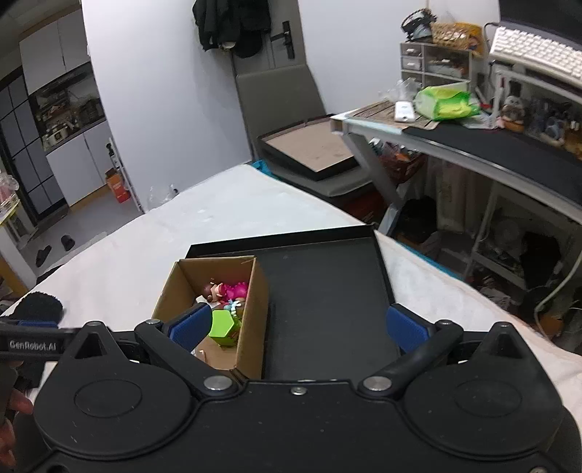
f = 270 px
depth to the green block at (226, 328): 0.375 meters
depth to the box at (255, 313): 0.375 meters
depth to point (254, 234): 0.631 meters
depth to point (195, 43): 1.287 meters
